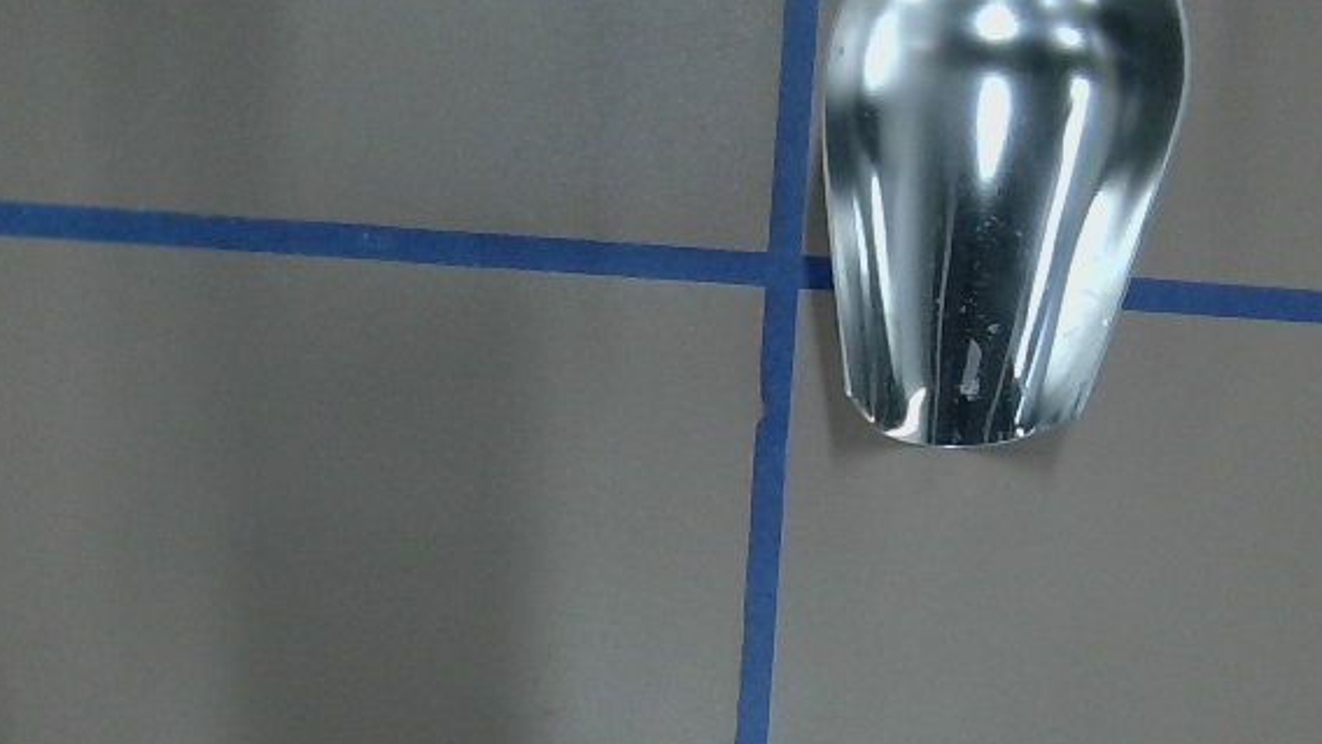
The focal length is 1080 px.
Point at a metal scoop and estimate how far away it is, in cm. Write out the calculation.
Position in the image: (1006, 190)
Opposite edges: (826, 200), (1152, 200)
Apparent size = 1152 - 826 = 326 px
Real size ≈ 9.0 cm
Depth = focal length * real size / apparent size = 1080 * 9.0 / 326 = 29.8 cm
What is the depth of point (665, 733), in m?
0.33
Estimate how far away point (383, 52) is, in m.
0.31
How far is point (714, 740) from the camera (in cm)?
33.4
